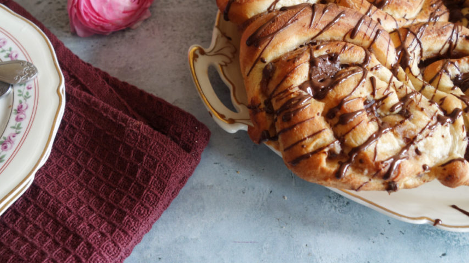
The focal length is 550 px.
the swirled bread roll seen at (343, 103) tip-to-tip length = 12.0 cm
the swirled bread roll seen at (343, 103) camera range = 24.6 cm
